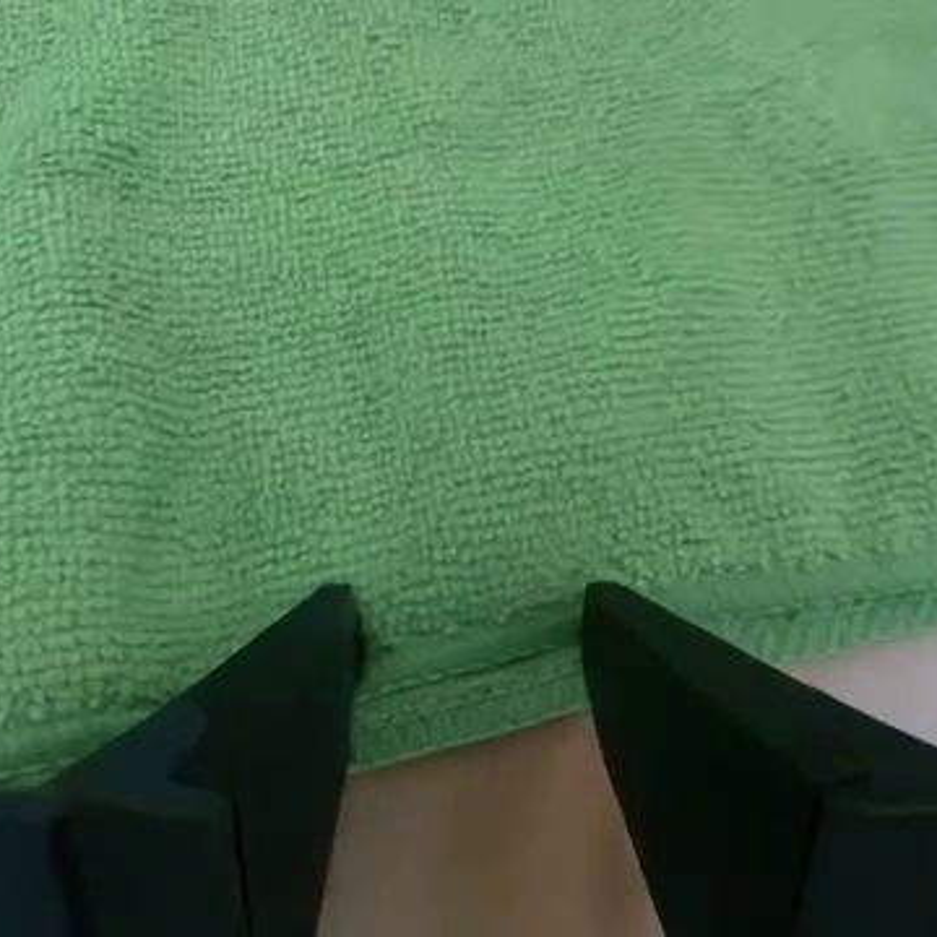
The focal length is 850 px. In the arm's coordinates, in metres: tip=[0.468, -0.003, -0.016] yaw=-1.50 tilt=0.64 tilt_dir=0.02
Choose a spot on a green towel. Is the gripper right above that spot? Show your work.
Green towel: at (464, 303)
Spot straight below the gripper: (459, 624)
Gap right in the picture ≈ 0.001 m
Gap up in the picture ≈ 0.044 m
Picture right, in the arm's axes = (cos(yaw), sin(yaw)) = (cos(-1.50), sin(-1.50)) = (0.071, -0.997)
Picture up, in the arm's axes = (-sin(yaw), cos(yaw)) = (0.997, 0.071)
Move = gap right · picture right + gap up · picture up = 0.001 · (0.071, -0.997) + 0.044 · (0.997, 0.071) = (0.044, 0.002) m
Goal = tip + move = (0.468, -0.003) + (0.044, 0.002) = (0.512, -0.001) m
Length of the move = √(0.044² + 0.002²) = 0.044 m
Lined up (within 0.02 m)? 0.044 ≥ 0.02, so no
